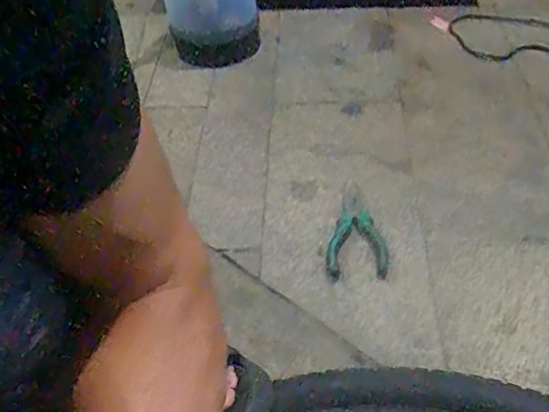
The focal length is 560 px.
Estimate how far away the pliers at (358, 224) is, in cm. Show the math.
Opposite edges: (349, 184), (384, 280)
Real size across the view ≈ 12.6 cm
Apparent size = √((384 − 349)² + (280 − 184)²) = 102 px
Distance from the camera = focal length × real size / apparent size = 560 × 12.6 / 102 = 69.2 cm
